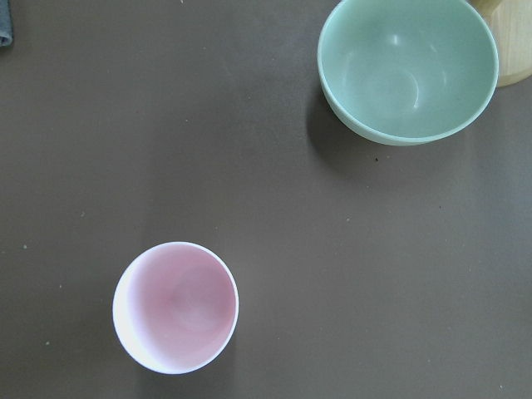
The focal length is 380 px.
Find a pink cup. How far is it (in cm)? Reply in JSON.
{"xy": [176, 295], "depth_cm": 31.2}
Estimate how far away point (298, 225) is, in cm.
32.2
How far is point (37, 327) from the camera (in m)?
0.311
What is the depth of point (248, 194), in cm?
32.7
